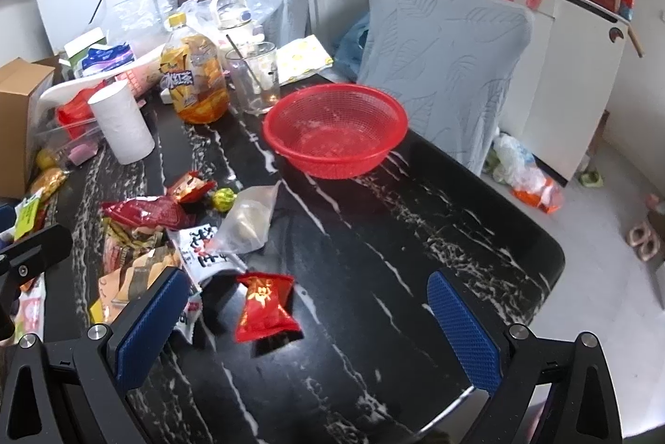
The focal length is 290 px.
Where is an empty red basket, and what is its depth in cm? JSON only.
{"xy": [335, 131], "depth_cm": 42.4}
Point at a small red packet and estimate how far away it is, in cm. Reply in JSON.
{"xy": [267, 298], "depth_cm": 22.0}
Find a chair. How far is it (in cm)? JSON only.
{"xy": [446, 60], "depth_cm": 54.8}
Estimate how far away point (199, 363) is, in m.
0.21
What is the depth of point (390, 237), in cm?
28.9
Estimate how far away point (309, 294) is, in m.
0.25
